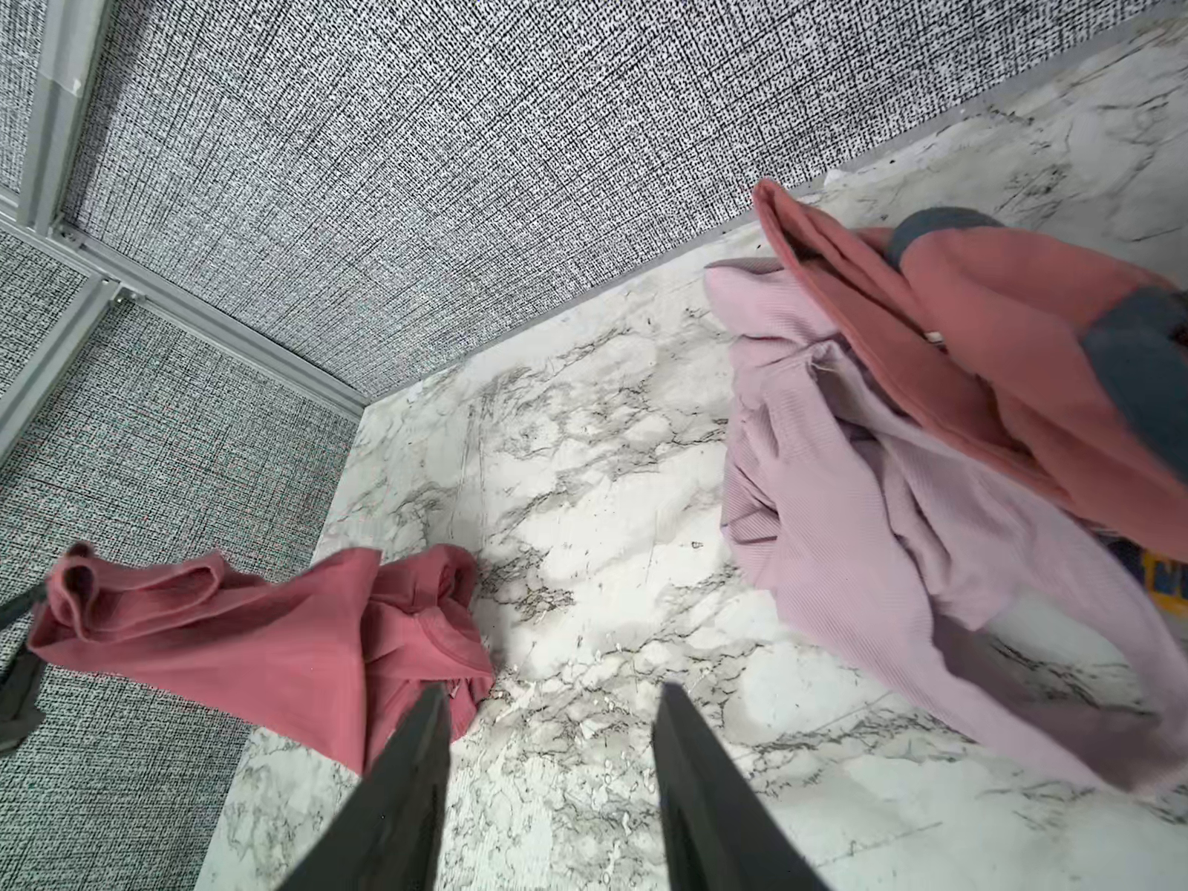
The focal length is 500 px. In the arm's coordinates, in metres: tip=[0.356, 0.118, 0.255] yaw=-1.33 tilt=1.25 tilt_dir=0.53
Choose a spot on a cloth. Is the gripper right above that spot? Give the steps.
Cloth: at (315, 654)
Going straight down, the gripper lands at: (875, 795)
Error right in the picture ≈ -0.320 m
Error up in the picture ≈ 0.092 m
Picture right, in the arm's axes = (cos(yaw), sin(yaw)) = (cos(-1.33), sin(-1.33)) = (0.238, -0.971)
Picture up, in the arm's axes = (-sin(yaw), cos(yaw)) = (0.971, 0.238)
Move = error right × picture right + error up × picture up = -0.320 × (0.238, -0.971) + 0.092 × (0.971, 0.238) = (0.013, 0.333) m
Target = tip + move = (0.356, 0.118) + (0.013, 0.333) = (0.369, 0.451) m
Distance to move = √(0.013² + 0.333²) = 0.333 m
Lined up (within 0.02 m)? 0.333 ≥ 0.02, so no
